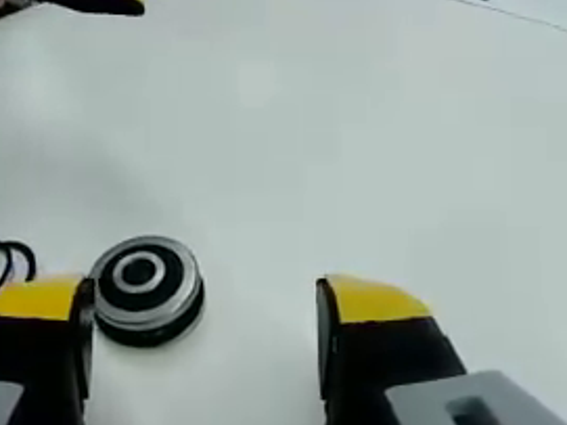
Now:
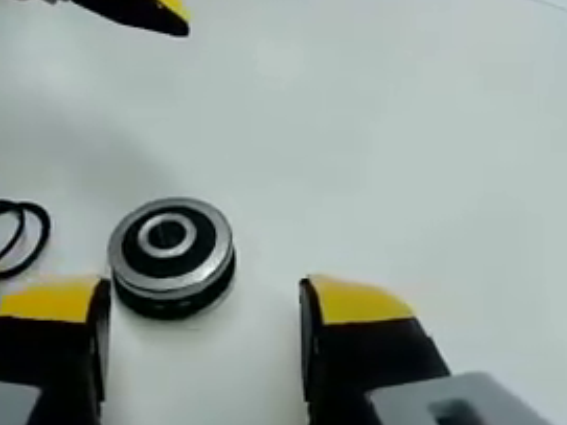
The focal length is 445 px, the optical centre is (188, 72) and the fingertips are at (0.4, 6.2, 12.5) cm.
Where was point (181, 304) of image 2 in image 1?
[154, 334]
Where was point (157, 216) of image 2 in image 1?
[131, 254]
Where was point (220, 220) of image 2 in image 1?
[188, 257]
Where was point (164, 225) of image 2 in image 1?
[136, 262]
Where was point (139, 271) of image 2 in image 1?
[114, 305]
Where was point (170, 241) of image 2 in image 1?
[142, 278]
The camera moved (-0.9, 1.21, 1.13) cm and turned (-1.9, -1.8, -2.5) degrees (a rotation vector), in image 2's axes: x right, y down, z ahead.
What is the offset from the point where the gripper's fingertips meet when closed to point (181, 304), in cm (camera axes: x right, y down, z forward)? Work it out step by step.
Same point in image 1: (154, 334)
Lens distortion: too large to triangulate
Depth ~ 12.7 cm
Right of the camera ~ -0.2 cm
Down from the camera ~ 7.4 cm
From the fingertips = (right, down, depth) - fingertips = (-0.2, 7.4, 12.7) - (0.4, 6.2, 12.5) = (-0.6, 1.2, 0.2) cm
Between the fingers? maybe
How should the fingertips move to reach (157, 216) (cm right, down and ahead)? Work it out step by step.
Same point in image 1: (131, 254)
Lens distortion: too large to triangulate
Depth ~ 14.8 cm
Right of the camera ~ -1.1 cm
Down from the camera ~ 5.0 cm
From the fingertips = (right, down, depth) - fingertips = (-1.1, 5.0, 14.8) - (0.4, 6.2, 12.5) = (-1.5, -1.2, 2.3) cm
Between the fingers? no
